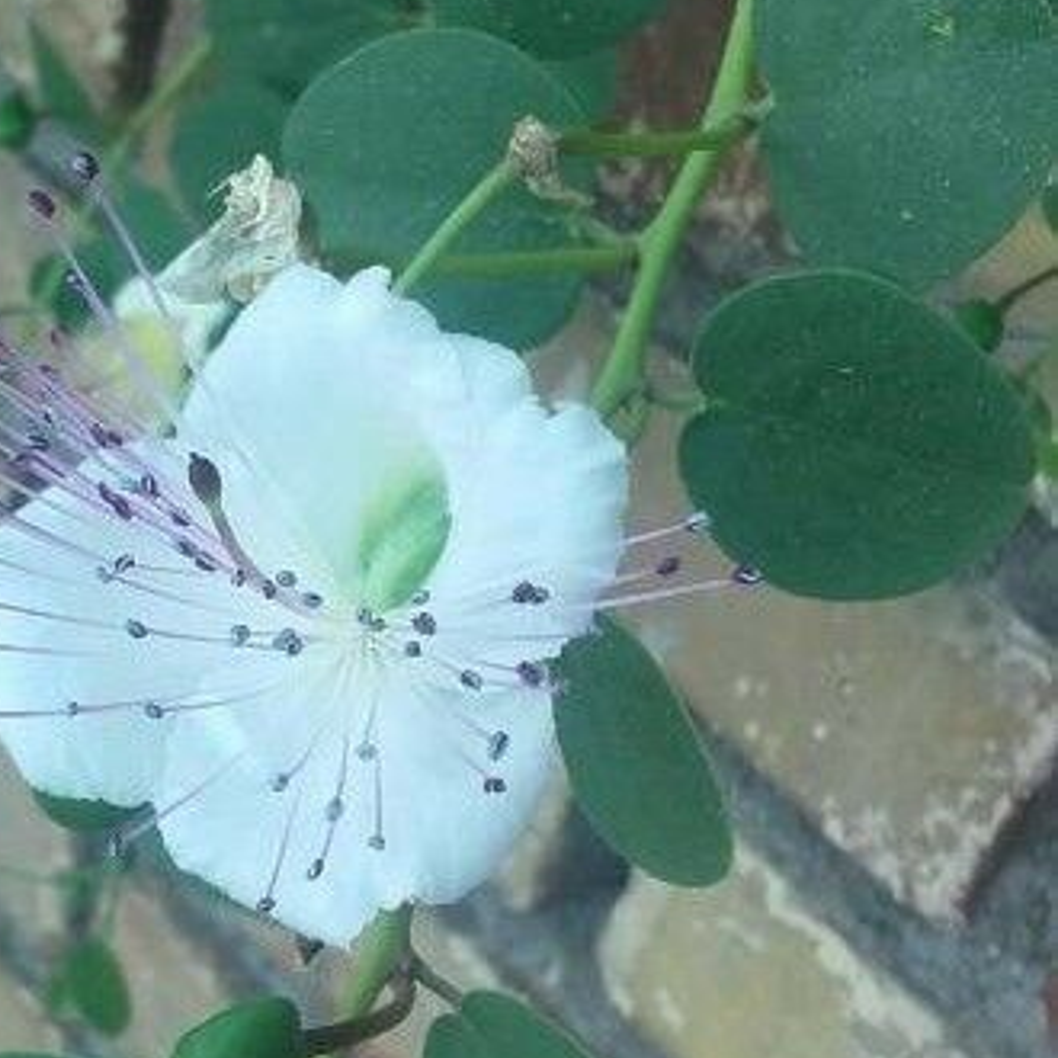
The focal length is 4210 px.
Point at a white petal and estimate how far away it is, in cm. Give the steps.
Position in the image: (373, 796)
Opposite edges: (161, 822), (549, 767)
Size in the image = sqrt((549 - 161)**2 + (822 - 767)**2) = 392 px
Physical size ~ 3.1 cm
Distance = focal length * physical size / size in the image = 4210 * 3.1 / 392 = 33.3 cm
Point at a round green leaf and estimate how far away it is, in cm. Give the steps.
Position in the image: (851, 437)
Opposite edges: (697, 347), (1008, 530)
Size in the image = sqrt((1008 - 697)**2 + (530 - 347)**2) = 361 px
Physical size ~ 2.9 cm
Distance = focal length * physical size / size in the image = 4210 * 2.9 / 361 = 33.8 cm
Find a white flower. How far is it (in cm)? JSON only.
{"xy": [296, 597], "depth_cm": 33.6}
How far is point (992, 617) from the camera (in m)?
0.409
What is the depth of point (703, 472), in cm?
34.9
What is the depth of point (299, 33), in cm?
44.1
